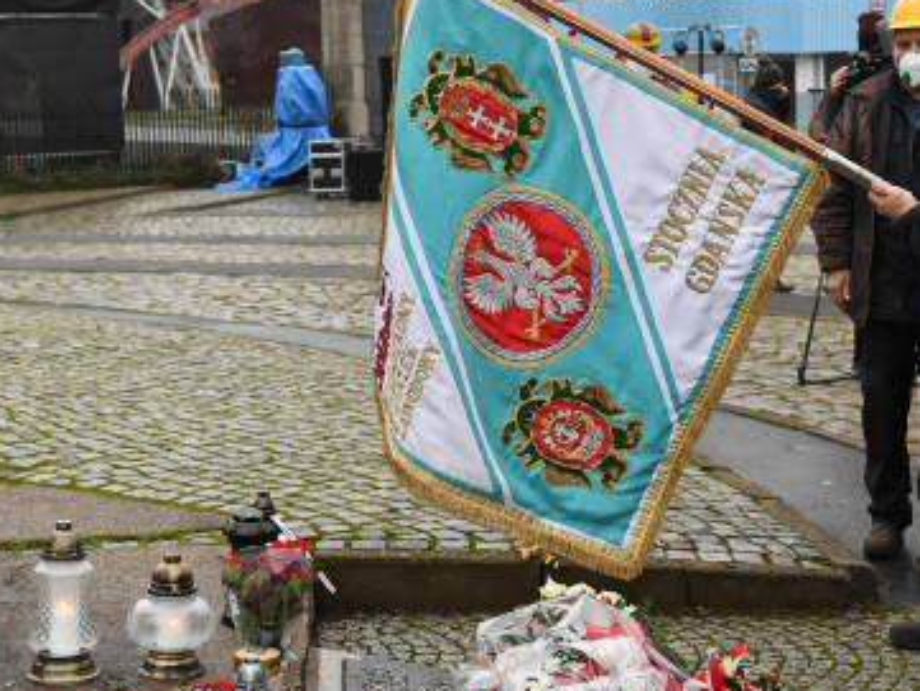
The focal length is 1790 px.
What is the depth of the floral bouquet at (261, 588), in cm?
504.3
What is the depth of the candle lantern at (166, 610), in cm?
486.7
